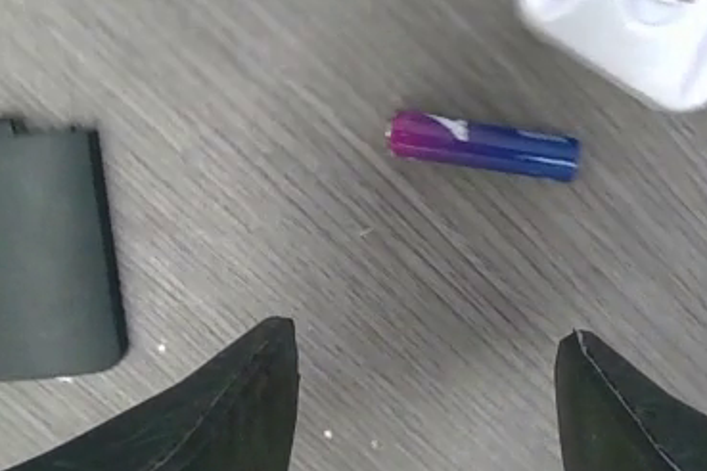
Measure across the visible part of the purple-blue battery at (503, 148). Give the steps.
Real size ≈ 4.3 cm
Edge pixels: (387, 131), (578, 160)
Size in pixels = √((578 − 387)² + (160 − 131)²) = 193 px
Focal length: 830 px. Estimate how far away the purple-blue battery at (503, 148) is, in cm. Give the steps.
Depth = focal length × real size / size in pixels = 830 × 4.3 / 193 = 18.5 cm
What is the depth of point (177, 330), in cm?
19.6
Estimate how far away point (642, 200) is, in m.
0.20
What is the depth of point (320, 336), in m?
0.20
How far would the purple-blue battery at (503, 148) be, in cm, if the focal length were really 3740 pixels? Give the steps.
Depth = focal length × real size / size in pixels = 3740 × 4.3 / 193 = 83.3 cm
